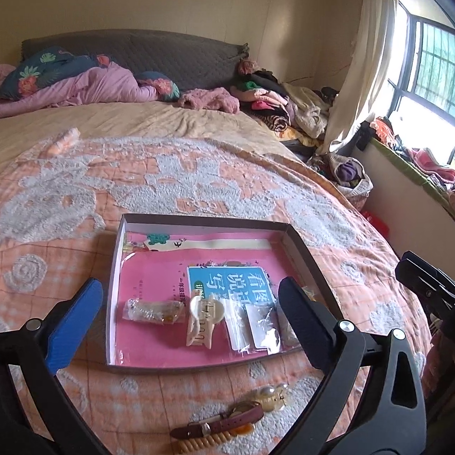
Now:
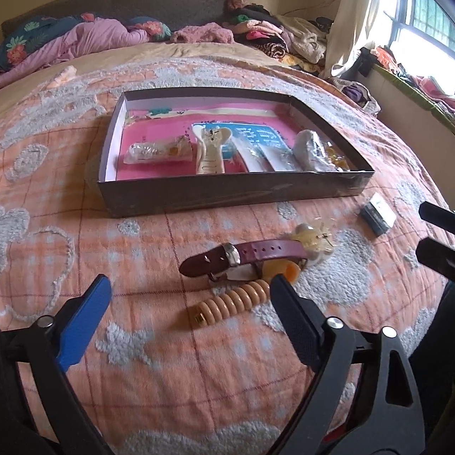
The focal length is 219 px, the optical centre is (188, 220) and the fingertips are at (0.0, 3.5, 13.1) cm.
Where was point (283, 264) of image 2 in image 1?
[241, 426]
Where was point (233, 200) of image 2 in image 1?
[214, 368]
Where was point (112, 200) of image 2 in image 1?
[116, 369]
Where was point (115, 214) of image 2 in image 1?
[117, 373]
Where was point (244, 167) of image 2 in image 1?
[228, 342]
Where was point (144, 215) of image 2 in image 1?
[142, 375]
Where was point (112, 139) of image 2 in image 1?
[113, 289]
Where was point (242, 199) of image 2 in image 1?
[221, 367]
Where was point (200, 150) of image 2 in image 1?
[192, 322]
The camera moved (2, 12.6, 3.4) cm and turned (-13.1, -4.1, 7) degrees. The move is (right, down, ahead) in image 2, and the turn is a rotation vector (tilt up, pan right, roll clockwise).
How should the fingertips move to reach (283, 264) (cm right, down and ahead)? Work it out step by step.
Same point in image 1: (241, 426)
Lens distortion: too large to triangulate
Estimated depth ≈ 14.3 cm
Right of the camera ≈ 6.7 cm
Down from the camera ≈ 3.1 cm
Offset = (right, down, depth) - fingertips = (6.7, 3.1, 14.3) - (0.0, 3.5, 13.1) = (6.7, -0.4, 1.2) cm
Between the fingers? no
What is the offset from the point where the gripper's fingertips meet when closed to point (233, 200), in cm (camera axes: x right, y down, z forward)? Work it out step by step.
Same point in image 1: (214, 368)
Lens distortion: too large to triangulate
Estimated depth ≈ 18.9 cm
Right of the camera = (x - centre x) · depth / focal length = (233 - 188) · 18.9 / 219 = 3.9 cm
Down from the camera = (y - centre y) · depth / focal length = (200 - 220) · 18.9 / 219 = -1.7 cm
Offset = (right, down, depth) - fingertips = (3.9, -1.7, 18.9) - (0.0, 3.5, 13.1) = (3.9, -5.2, 5.8) cm
Between the fingers? no
